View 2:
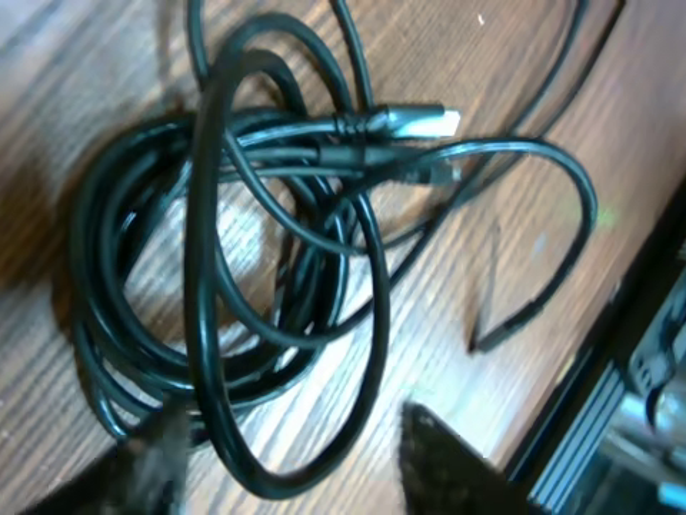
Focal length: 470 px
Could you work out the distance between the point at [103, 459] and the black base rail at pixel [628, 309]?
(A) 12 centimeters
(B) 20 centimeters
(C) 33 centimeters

C

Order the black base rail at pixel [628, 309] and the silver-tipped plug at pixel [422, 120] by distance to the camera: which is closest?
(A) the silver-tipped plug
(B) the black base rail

A

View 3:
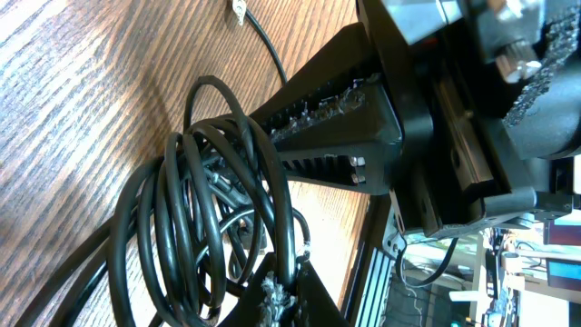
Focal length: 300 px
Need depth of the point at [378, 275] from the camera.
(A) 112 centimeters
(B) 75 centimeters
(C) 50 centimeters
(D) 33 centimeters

D

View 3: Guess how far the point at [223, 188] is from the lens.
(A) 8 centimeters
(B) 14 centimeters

B

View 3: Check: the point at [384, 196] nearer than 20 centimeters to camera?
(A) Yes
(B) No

B

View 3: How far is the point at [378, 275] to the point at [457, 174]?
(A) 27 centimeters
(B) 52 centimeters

A

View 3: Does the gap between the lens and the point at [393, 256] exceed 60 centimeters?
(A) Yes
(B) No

B

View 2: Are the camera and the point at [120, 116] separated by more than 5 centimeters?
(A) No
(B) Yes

B

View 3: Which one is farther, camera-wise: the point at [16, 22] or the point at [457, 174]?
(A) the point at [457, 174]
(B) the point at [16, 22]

B

